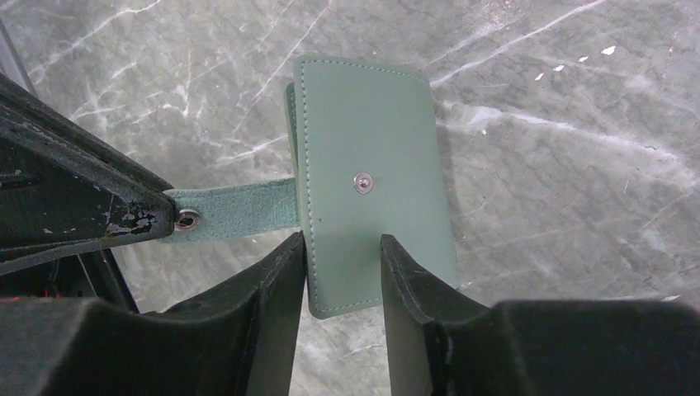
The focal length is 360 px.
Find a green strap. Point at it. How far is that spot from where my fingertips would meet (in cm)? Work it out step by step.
Where the fingertips would meet: pixel (342, 241), depth ≈ 14.9 cm
Green strap: pixel (248, 209), depth ≈ 13.3 cm
Forward = object depth − fingertip depth = 13.3 − 14.9 = -1.6 cm
Right of the fingertips ≈ -3.4 cm
Down from the fingertips ≈ -1.4 cm
Distance = √(forward² + right² + down²) = √((-1.6)² + (-3.4)² + (-1.4)²) = 4.0 cm
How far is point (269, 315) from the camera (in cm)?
8.6
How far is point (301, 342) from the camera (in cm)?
21.2
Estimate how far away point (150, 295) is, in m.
0.256
